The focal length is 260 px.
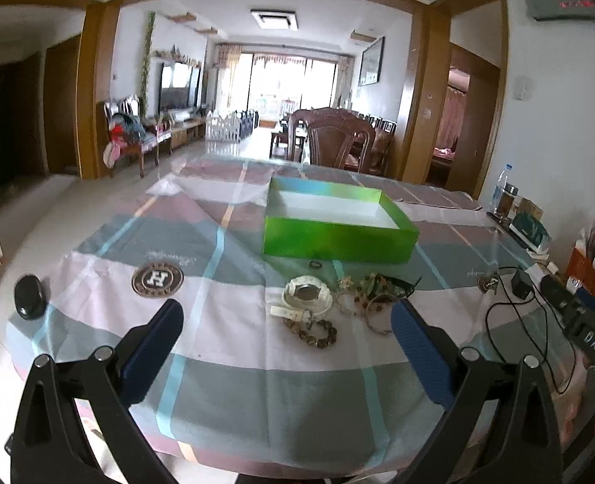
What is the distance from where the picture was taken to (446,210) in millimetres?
764

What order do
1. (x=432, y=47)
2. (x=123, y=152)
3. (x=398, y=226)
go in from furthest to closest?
(x=123, y=152) > (x=432, y=47) > (x=398, y=226)

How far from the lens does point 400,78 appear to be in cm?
250.1

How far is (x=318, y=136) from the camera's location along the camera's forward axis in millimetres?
1196

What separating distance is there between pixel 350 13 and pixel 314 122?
3.122 metres

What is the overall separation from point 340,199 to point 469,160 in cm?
323.7

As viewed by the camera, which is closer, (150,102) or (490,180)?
(490,180)

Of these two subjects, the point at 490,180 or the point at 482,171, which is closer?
the point at 490,180

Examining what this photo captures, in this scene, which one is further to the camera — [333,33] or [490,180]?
[333,33]

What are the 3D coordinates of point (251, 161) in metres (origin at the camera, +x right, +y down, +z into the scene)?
(-0.165, -0.291, 0.879)

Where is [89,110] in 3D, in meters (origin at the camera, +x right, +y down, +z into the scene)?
(-2.461, -1.530, 1.939)

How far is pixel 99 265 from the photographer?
31.8 centimetres

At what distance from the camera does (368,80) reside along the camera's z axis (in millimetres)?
3724

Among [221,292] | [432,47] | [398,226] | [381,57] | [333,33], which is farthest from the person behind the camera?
[333,33]

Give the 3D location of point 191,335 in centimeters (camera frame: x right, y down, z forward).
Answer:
(-12.2, 11.1, 26.6)

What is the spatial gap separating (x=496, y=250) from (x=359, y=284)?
505 mm

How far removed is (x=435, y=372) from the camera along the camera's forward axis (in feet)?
0.229

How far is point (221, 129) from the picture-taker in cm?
454.5

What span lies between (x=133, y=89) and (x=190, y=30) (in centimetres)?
207.1

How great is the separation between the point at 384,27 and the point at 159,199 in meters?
4.173

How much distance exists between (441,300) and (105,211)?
2.524m

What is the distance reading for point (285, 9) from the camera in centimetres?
271.6

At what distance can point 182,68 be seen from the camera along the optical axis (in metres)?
3.673
